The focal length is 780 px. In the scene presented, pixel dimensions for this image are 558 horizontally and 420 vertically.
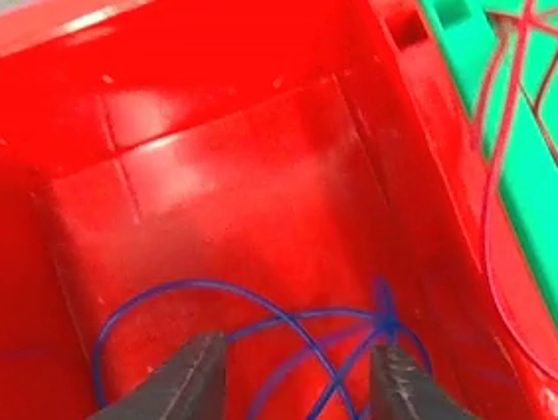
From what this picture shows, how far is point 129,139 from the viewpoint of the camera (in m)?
0.227

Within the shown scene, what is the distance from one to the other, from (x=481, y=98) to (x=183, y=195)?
0.106 meters

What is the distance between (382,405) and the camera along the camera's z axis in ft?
0.419

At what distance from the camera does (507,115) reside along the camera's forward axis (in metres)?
0.147

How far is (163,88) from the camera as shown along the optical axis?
0.661 ft

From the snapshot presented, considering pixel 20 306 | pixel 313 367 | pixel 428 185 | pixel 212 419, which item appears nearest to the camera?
pixel 212 419

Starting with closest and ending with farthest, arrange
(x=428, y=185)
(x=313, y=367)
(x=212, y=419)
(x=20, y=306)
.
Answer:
(x=212, y=419) < (x=428, y=185) < (x=20, y=306) < (x=313, y=367)

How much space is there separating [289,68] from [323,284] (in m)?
0.061

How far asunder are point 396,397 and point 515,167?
5.9 cm

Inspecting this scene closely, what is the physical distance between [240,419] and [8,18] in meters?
0.120

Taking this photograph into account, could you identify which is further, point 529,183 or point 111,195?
point 111,195

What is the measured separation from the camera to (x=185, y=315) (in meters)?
0.225

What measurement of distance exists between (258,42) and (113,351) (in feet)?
0.317

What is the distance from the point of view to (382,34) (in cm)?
15.8

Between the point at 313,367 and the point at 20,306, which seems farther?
the point at 313,367

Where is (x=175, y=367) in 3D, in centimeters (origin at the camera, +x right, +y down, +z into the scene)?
(-1.7, 2.6, 12.6)

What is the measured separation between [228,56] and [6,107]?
5.5cm

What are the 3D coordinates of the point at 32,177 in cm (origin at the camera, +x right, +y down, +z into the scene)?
(-7.0, -0.9, 22.5)

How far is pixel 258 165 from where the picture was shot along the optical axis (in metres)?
0.231

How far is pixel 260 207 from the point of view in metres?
0.229

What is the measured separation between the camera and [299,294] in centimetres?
22.3

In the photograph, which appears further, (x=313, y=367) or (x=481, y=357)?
(x=313, y=367)

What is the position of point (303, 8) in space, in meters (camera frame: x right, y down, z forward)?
(0.006, -0.047, 0.187)
